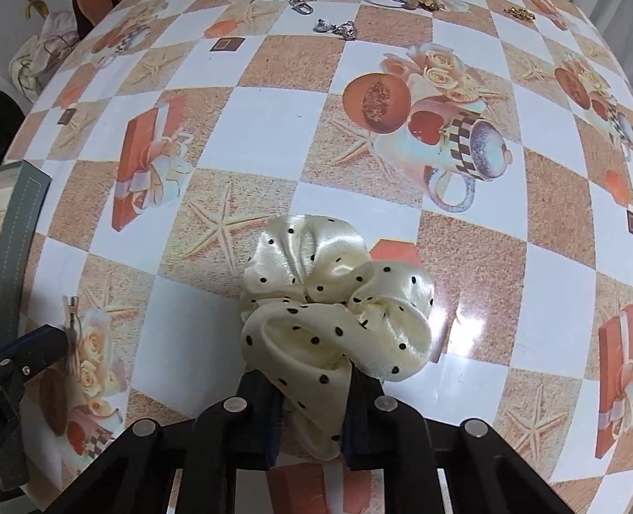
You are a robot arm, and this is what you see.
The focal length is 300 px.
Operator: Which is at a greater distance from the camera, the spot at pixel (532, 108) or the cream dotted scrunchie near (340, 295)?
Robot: I think the spot at pixel (532, 108).
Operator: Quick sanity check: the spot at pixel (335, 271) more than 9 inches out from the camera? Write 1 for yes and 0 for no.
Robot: 0
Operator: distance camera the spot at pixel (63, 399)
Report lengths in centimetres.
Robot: The depth is 13.5 centimetres.
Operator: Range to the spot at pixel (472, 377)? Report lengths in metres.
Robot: The spot at pixel (472, 377) sits about 0.124 metres away.
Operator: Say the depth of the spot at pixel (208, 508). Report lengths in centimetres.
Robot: About 4.0 centimetres from the camera.
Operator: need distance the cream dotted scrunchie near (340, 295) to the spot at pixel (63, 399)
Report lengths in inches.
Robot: Close to 8.0 inches.
